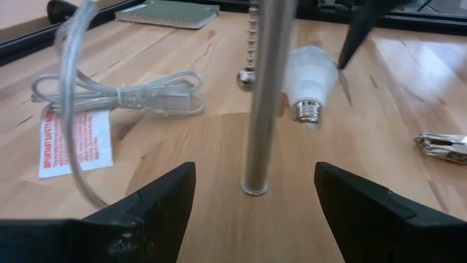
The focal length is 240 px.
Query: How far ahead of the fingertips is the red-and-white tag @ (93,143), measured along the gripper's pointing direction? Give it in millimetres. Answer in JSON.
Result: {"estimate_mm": 70}
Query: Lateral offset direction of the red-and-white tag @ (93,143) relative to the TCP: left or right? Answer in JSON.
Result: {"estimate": "left"}
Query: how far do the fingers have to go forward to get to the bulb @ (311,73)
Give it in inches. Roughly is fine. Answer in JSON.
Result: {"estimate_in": 5}
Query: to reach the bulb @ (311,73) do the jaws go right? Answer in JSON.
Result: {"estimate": true}
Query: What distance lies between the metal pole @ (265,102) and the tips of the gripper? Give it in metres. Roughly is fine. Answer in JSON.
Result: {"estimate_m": 0.03}
